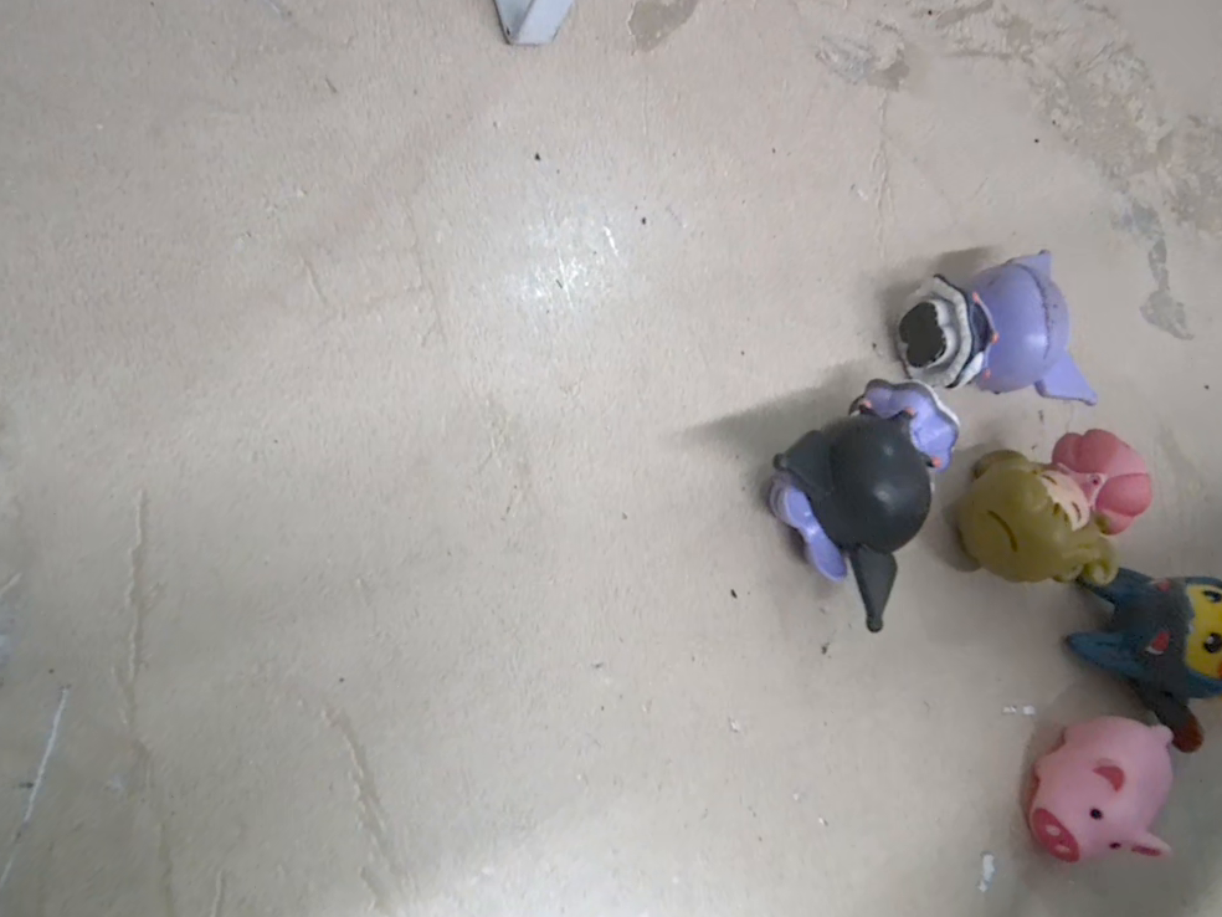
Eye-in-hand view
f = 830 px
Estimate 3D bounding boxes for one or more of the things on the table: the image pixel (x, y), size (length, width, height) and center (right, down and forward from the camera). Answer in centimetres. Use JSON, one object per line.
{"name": "black purple toy figurine", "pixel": [856, 488], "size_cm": [5.7, 4.9, 3.2], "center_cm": [7.1, 0.9, 24.2]}

